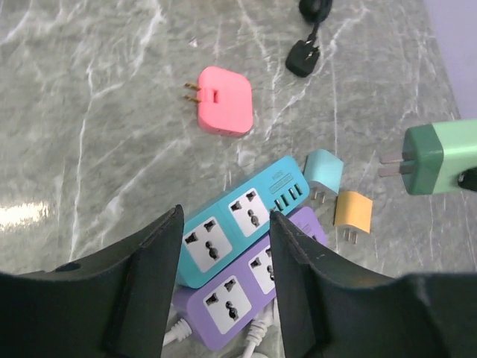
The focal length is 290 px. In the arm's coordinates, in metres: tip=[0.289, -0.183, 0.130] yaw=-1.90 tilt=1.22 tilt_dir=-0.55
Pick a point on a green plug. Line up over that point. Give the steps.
Green plug: at (440, 151)
Spot straight below the gripper: (158, 233)
Offset right in the image: about 0.094 m
Offset up in the image: about 0.035 m
Image right, in the arm's axes = (cos(yaw), sin(yaw)) = (cos(-1.90), sin(-1.90)) = (-0.323, -0.946)
Image up, in the arm's axes = (-sin(yaw), cos(yaw)) = (0.946, -0.323)
Move = offset right * image right + offset up * image up = 0.094 * (-0.323, -0.946) + 0.035 * (0.946, -0.323) = (0.003, -0.100) m
Goal = tip + move = (0.289, -0.183) + (0.003, -0.100) = (0.292, -0.283) m
Distance to move = sqrt(0.003^2 + (-0.100)^2) = 0.100 m
Already lined up (within 0.02 m)? 0.100 >= 0.02, so no
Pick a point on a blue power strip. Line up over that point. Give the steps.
Blue power strip: at (227, 225)
Spot straight below the gripper: (158, 233)
Offset right in the image: about 0.049 m
Offset up in the image: about 0.008 m
Image right, in the arm's axes = (cos(yaw), sin(yaw)) = (cos(-1.90), sin(-1.90)) = (-0.323, -0.946)
Image up, in the arm's axes = (-sin(yaw), cos(yaw)) = (0.946, -0.323)
Move = offset right * image right + offset up * image up = 0.049 * (-0.323, -0.946) + 0.008 * (0.946, -0.323) = (-0.008, -0.049) m
Goal = tip + move = (0.289, -0.183) + (-0.008, -0.049) = (0.281, -0.232) m
Distance to move = sqrt((-0.008)^2 + (-0.049)^2) = 0.050 m
Already lined up (within 0.02 m)? 0.050 >= 0.02, so no
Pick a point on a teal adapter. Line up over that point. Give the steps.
Teal adapter: at (323, 168)
Spot straight below the gripper: (158, 233)
Offset right in the image: about 0.170 m
Offset up in the image: about 0.081 m
Image right, in the arm's axes = (cos(yaw), sin(yaw)) = (cos(-1.90), sin(-1.90)) = (-0.323, -0.946)
Image up, in the arm's axes = (-sin(yaw), cos(yaw)) = (0.946, -0.323)
Move = offset right * image right + offset up * image up = 0.170 * (-0.323, -0.946) + 0.081 * (0.946, -0.323) = (0.022, -0.187) m
Goal = tip + move = (0.289, -0.183) + (0.022, -0.187) = (0.311, -0.370) m
Distance to move = sqrt(0.022^2 + (-0.187)^2) = 0.188 m
Already lined up (within 0.02 m)? 0.188 >= 0.02, so no
